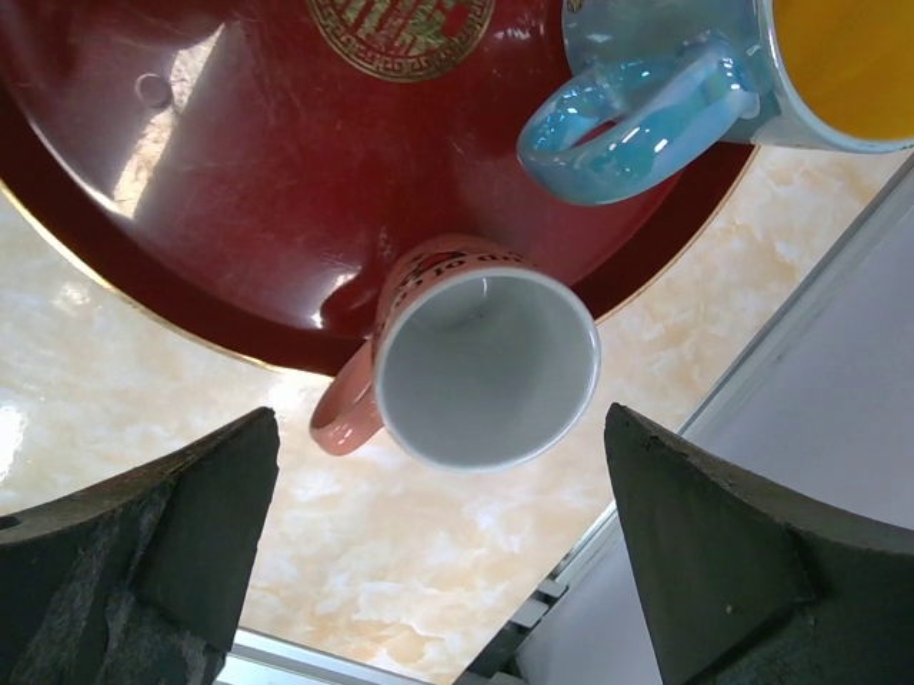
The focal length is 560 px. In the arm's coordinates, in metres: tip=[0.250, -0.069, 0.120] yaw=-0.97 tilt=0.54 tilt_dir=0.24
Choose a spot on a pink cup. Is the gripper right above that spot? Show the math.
Pink cup: pixel (477, 367)
Going straight down, the gripper lands at: (418, 363)
Gap right in the picture ~ 0.026 m
Gap up in the picture ~ -0.010 m
Picture right, in the arm's axes = (cos(yaw), sin(yaw)) = (cos(-0.97), sin(-0.97)) = (0.565, -0.825)
Picture up, in the arm's axes = (-sin(yaw), cos(yaw)) = (0.825, 0.565)
Move = gap right * picture right + gap up * picture up = 0.026 * (0.565, -0.825) + (-0.010) * (0.825, 0.565) = (0.006, -0.027) m
Target = tip + move = (0.250, -0.069) + (0.006, -0.027) = (0.256, -0.096) m
Distance to move = sqrt(0.006**2 + (-0.027)**2) = 0.028 m
Lined up (within 0.02 m)? 0.028 >= 0.02, so no
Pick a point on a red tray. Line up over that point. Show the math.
Red tray: pixel (246, 186)
Going straight down, the gripper lands at: (418, 363)
Gap right in the picture ~ -0.056 m
Gap up in the picture ~ 0.052 m
Picture right, in the arm's axes = (cos(yaw), sin(yaw)) = (cos(-0.97), sin(-0.97)) = (0.565, -0.825)
Picture up, in the arm's axes = (-sin(yaw), cos(yaw)) = (0.825, 0.565)
Move = gap right * picture right + gap up * picture up = -0.056 * (0.565, -0.825) + 0.052 * (0.825, 0.565) = (0.011, 0.076) m
Target = tip + move = (0.250, -0.069) + (0.011, 0.076) = (0.261, 0.007) m
Distance to move = sqrt(0.011**2 + 0.076**2) = 0.077 m
Lined up to begin with (within 0.02 m)? 0.077 >= 0.02, so no
